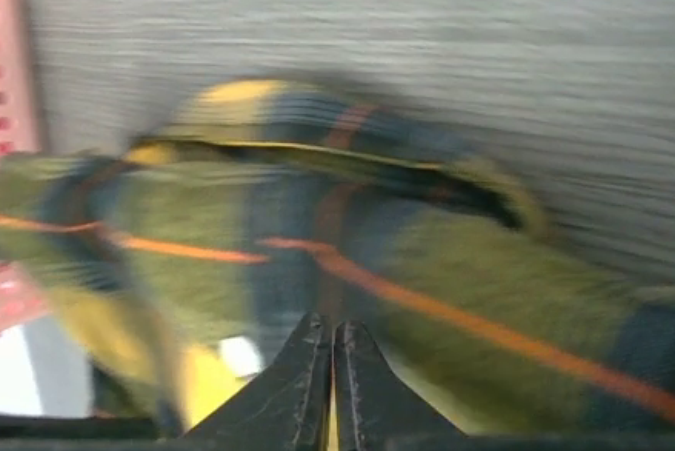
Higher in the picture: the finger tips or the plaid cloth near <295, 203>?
the plaid cloth near <295, 203>
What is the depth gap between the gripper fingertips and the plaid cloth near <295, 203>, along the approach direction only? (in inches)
1.0
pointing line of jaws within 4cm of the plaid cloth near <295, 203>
yep
